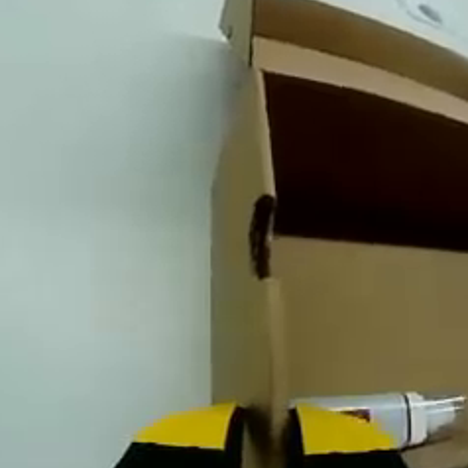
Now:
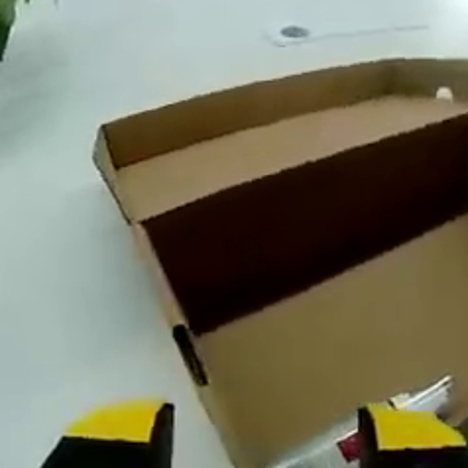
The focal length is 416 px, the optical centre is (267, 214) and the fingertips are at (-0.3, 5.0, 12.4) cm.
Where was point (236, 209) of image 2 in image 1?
[351, 121]
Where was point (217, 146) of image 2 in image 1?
[339, 62]
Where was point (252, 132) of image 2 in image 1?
[373, 69]
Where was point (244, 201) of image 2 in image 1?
[362, 118]
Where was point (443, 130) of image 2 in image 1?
out of view
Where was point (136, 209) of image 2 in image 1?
[260, 59]
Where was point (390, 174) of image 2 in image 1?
out of view
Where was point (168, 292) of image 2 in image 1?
[268, 154]
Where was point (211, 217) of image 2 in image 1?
[326, 112]
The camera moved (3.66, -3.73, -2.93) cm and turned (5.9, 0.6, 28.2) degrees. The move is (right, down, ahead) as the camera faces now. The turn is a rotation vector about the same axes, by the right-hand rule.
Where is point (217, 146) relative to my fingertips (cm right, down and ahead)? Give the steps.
In image 1: (339, 62)
Lens distortion: too large to triangulate
Depth ≈ 32.4 cm
Right of the camera = (x - centre x) × depth / focal length = (217 - 267) × 32.4 / 416 = -3.9 cm
Down from the camera = (y - centre y) × depth / focal length = (146 - 214) × 32.4 / 416 = -5.3 cm
From the fingertips = (right, down, depth) - fingertips = (-3.9, -5.3, 32.4) - (-0.3, 5.0, 12.4) = (-3.6, -10.3, 20.0) cm
Would closing now pinch that exact spot? no
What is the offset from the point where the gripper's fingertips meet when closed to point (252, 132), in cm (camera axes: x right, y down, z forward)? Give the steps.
In image 1: (373, 69)
Lens distortion: too large to triangulate
Depth ≈ 34.9 cm
Right of the camera = (x - centre x) × depth / focal length = (252 - 267) × 34.9 / 416 = -1.3 cm
Down from the camera = (y - centre y) × depth / focal length = (132 - 214) × 34.9 / 416 = -6.9 cm
From the fingertips = (right, down, depth) - fingertips = (-1.3, -6.9, 34.9) - (-0.3, 5.0, 12.4) = (-1.0, -11.9, 22.5) cm
Would closing now pinch that exact spot? no
